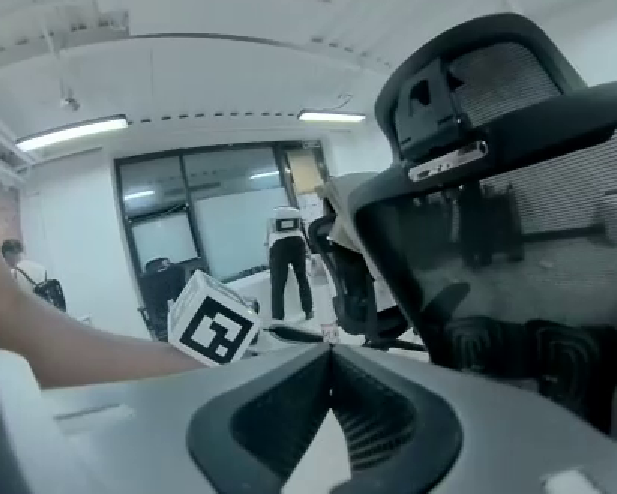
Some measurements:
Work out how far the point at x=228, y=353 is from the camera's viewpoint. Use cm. That's 21.1cm.
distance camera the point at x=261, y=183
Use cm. 373.6cm, roughly.
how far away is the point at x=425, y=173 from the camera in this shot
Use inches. The depth is 8.9in.
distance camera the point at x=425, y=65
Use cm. Depth: 20.0cm.
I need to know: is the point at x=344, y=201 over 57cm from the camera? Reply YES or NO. YES
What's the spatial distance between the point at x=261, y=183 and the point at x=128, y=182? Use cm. About 204.8cm, straight-line.
